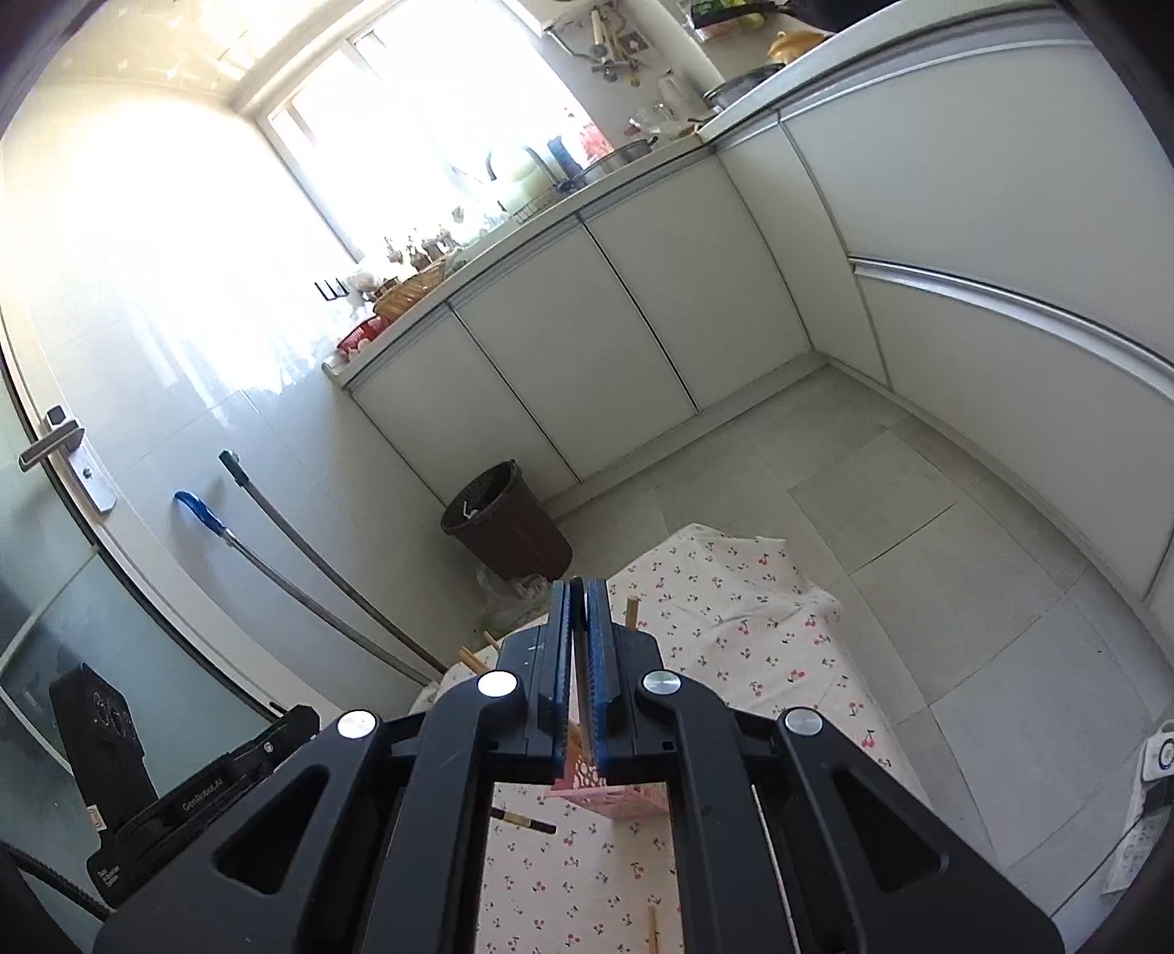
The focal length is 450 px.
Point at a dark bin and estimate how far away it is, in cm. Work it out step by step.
Location: (511, 534)
Opposite edges: (475, 554), (544, 510)
Apparent span = √((544 - 475)² + (554 - 510)²) = 82 px
Actual span ≈ 21.2 cm
Distance from the camera = focal length · actual span / apparent span = 450 · 21.2 / 82 = 116.3 cm
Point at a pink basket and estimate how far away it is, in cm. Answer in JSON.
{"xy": [593, 800], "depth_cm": 31.8}
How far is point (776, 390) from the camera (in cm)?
123.5
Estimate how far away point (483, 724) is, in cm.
6.7
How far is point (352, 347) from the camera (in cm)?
118.9
